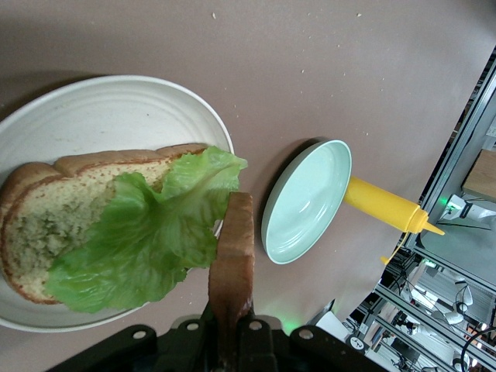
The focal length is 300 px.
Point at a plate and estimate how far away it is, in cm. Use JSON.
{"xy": [307, 194], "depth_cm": 46.9}
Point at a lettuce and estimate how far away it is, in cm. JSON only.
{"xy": [150, 235], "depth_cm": 23.1}
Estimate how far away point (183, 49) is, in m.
0.225
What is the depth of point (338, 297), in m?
0.978
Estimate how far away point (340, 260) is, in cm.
80.1
